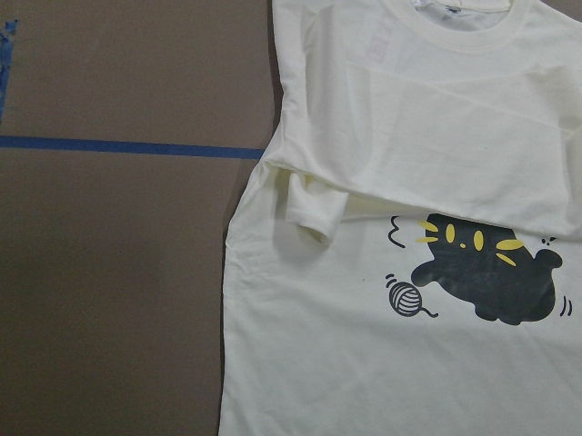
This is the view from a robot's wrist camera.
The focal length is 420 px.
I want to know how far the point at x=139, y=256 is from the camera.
The point at x=139, y=256 sits about 0.340 m away.

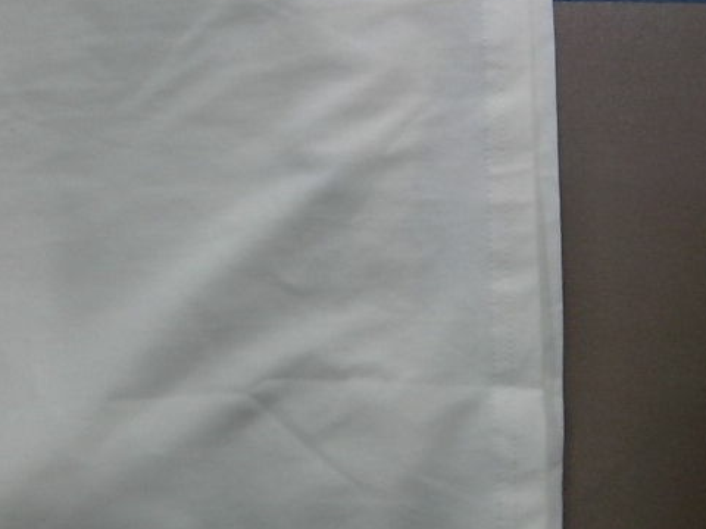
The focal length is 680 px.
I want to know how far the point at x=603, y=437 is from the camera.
The point at x=603, y=437 sits about 0.256 m away.

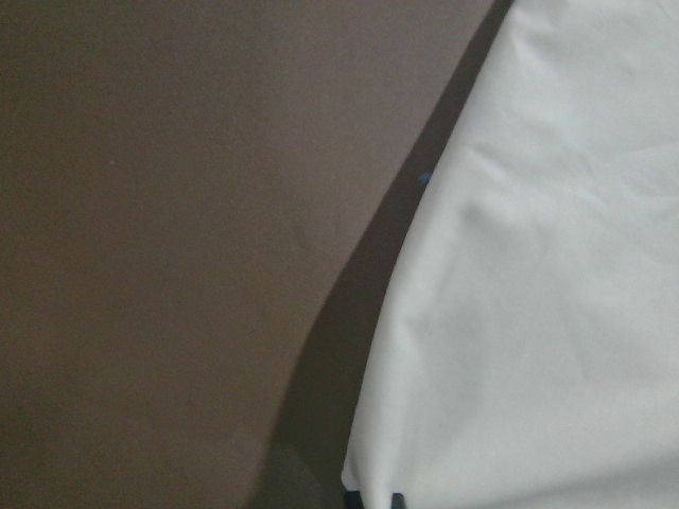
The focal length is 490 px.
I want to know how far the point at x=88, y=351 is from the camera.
The point at x=88, y=351 sits about 0.166 m away.

